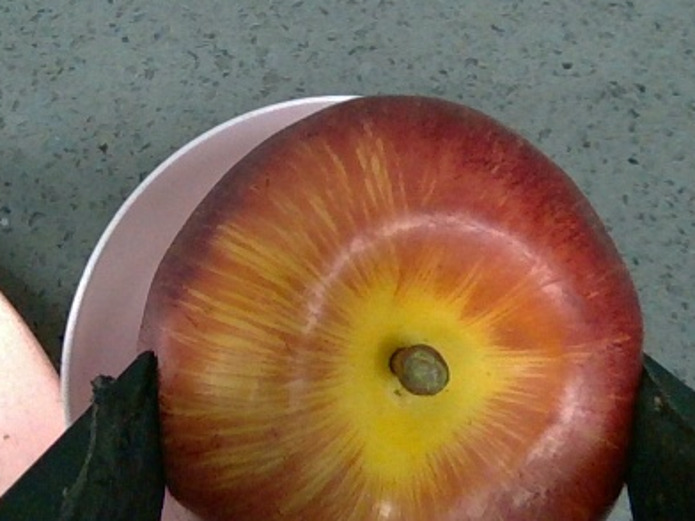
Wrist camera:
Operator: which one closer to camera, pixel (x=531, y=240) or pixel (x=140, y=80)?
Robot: Pixel (x=531, y=240)
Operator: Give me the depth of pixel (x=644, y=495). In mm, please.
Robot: 91 millimeters
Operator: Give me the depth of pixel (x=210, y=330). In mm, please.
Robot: 88 millimeters
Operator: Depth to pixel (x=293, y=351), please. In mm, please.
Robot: 87 millimeters
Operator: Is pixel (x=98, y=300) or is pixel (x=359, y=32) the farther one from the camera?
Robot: Pixel (x=359, y=32)
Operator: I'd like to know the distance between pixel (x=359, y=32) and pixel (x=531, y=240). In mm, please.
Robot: 150 millimeters
